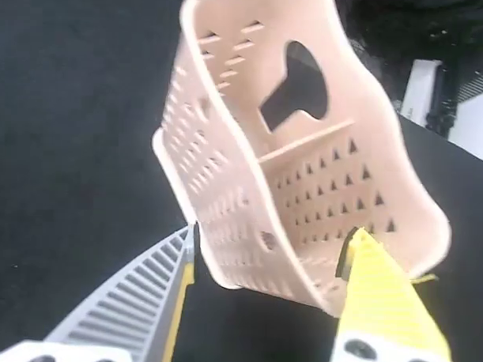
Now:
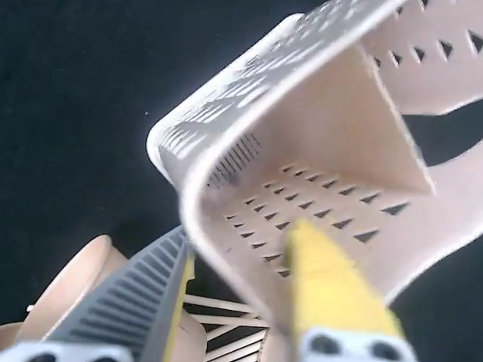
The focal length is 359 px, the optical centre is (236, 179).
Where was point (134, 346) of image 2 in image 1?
on the gripper
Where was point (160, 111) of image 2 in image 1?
hidden
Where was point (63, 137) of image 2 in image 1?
hidden
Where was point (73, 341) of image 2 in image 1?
on the gripper
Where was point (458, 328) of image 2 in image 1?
out of view
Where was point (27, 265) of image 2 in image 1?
out of view
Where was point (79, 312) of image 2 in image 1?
on the gripper
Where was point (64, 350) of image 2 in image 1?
on the gripper
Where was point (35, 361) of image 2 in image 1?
on the gripper
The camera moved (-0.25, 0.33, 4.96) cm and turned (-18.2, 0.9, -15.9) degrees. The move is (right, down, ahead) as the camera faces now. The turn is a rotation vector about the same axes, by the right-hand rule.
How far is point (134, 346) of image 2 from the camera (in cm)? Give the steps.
In image 1: it moves with the camera, so can't triangulate
Estimated depth ≈ 7.9 cm
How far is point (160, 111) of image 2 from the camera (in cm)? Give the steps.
In image 1: hidden, so can't triangulate
Estimated depth ≈ 23.8 cm
